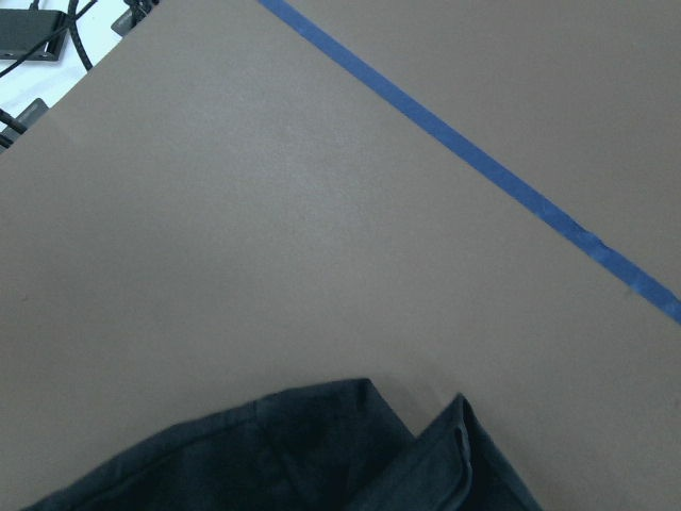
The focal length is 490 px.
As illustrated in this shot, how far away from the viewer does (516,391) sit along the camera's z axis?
8.82 inches

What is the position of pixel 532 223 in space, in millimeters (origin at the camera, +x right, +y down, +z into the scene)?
(94, -15, 242)

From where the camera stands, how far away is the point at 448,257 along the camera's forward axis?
0.24 meters

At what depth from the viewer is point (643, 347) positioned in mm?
222

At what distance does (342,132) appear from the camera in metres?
0.27

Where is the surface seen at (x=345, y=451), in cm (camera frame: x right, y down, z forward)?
(0.2, 8.9, 22.1)

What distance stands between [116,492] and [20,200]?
0.563 ft

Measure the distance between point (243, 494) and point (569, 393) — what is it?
0.15 m

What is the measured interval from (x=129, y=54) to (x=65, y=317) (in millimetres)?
161

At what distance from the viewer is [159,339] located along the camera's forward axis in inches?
9.90

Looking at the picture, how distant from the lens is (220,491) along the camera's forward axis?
0.22 metres

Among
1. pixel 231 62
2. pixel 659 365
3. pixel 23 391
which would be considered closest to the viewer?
pixel 659 365

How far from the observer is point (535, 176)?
24.8cm

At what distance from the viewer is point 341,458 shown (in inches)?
8.68

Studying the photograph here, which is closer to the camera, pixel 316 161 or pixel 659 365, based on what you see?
pixel 659 365

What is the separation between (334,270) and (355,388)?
5.8cm

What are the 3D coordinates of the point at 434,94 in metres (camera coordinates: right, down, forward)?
(0.050, -0.086, 0.266)

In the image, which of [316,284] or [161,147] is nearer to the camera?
[316,284]

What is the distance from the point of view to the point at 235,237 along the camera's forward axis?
260mm

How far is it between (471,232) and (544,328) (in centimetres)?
5.6

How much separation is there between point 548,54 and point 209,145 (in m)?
0.19

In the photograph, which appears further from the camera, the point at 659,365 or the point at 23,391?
the point at 23,391

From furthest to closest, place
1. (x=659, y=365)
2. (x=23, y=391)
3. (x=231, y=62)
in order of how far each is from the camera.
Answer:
1. (x=231, y=62)
2. (x=23, y=391)
3. (x=659, y=365)
